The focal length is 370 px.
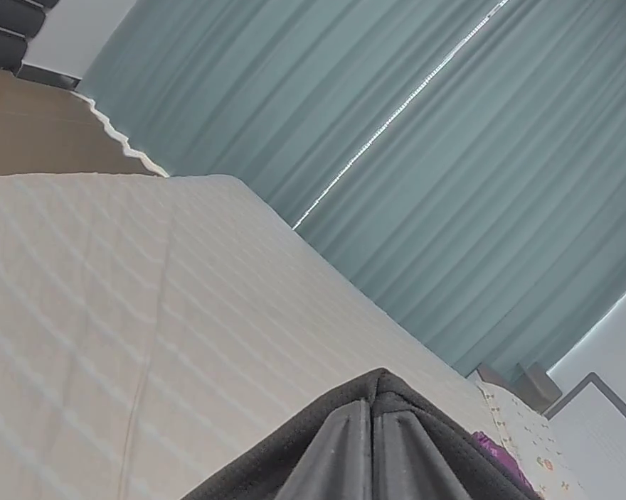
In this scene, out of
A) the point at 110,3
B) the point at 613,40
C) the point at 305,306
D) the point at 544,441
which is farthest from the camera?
the point at 110,3

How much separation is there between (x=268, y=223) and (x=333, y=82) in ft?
2.748

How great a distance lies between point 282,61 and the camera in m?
1.789

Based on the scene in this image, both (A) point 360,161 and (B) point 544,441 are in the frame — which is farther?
(A) point 360,161

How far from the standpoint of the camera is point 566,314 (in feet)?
5.892

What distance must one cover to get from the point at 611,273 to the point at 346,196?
5.238ft

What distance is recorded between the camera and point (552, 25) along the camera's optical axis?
4.833 feet

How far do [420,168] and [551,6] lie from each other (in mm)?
1174

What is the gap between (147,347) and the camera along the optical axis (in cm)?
56.7

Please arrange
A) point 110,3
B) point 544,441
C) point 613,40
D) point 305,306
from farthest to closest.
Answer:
point 110,3
point 613,40
point 544,441
point 305,306

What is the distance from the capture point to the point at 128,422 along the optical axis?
1.456 ft

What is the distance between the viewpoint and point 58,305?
1.628ft

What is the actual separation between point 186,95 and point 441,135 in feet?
4.565

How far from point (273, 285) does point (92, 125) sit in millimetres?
1624

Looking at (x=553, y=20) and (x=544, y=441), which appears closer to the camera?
(x=544, y=441)

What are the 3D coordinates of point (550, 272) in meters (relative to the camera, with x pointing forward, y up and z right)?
(1.759, -0.140, 1.286)

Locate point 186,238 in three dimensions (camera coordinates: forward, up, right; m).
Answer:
(0.921, 0.027, -0.318)

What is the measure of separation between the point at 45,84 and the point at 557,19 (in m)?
2.862

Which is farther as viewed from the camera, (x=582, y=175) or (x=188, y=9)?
(x=188, y=9)

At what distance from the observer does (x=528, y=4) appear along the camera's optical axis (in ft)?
4.843

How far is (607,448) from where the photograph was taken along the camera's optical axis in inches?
45.36

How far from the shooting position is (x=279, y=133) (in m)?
1.867

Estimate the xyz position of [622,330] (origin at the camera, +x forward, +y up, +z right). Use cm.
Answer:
(153.6, -46.9, 162.8)
